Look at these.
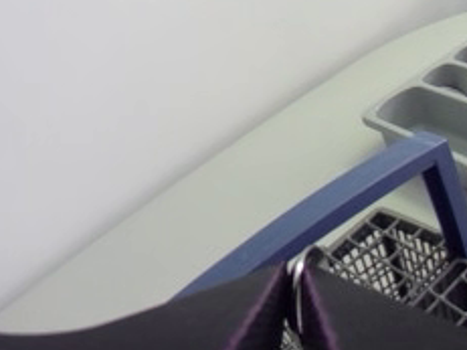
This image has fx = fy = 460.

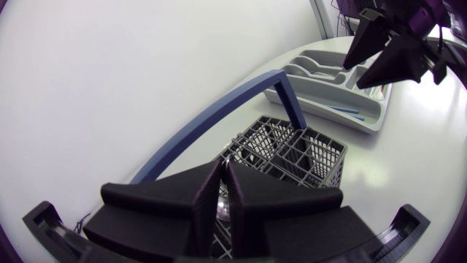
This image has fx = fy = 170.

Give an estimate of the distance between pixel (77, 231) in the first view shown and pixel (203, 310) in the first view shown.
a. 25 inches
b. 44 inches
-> a.
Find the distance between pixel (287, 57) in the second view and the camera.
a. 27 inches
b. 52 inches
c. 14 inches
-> a.
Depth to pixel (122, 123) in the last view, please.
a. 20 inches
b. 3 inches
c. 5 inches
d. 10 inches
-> a.
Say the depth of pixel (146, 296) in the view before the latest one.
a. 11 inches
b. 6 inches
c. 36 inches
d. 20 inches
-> d.
